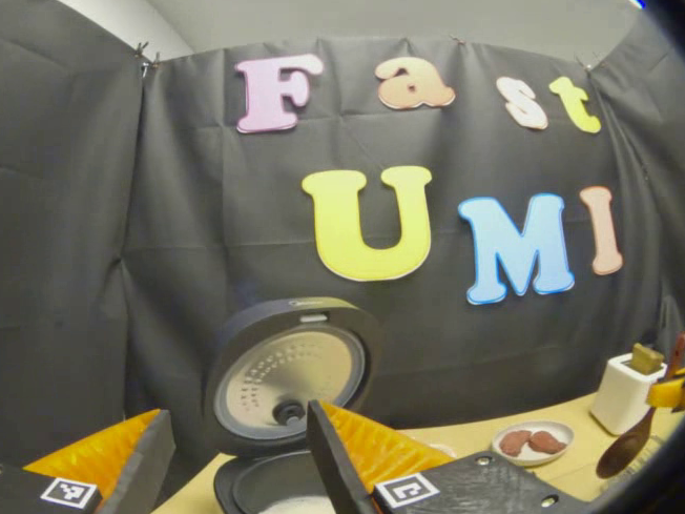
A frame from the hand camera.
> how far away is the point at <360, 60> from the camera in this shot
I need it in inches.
39
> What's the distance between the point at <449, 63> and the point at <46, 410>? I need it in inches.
66
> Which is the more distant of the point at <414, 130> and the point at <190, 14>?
point at <190, 14>
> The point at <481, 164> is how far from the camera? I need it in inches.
35
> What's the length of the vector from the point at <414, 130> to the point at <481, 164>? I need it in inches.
9
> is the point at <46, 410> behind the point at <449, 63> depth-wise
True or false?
False
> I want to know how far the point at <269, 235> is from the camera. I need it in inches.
34
